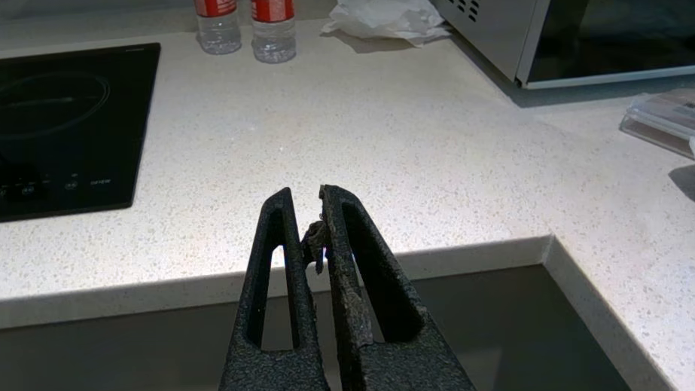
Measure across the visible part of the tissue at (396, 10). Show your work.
Real size ≈ 17.6 cm
Endpoints: (337, 1), (443, 18)
Size in the image = √((443 − 337)² + (18 − 1)²) = 107 px
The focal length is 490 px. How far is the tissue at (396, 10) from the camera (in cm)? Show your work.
Depth = focal length × real size / size in the image = 490 × 17.6 / 107 = 80.6 cm
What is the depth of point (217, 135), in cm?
60.1
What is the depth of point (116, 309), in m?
0.444
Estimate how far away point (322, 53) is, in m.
0.769
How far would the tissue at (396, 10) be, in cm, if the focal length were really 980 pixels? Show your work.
Depth = focal length × real size / size in the image = 980 × 17.6 / 107 = 161.2 cm
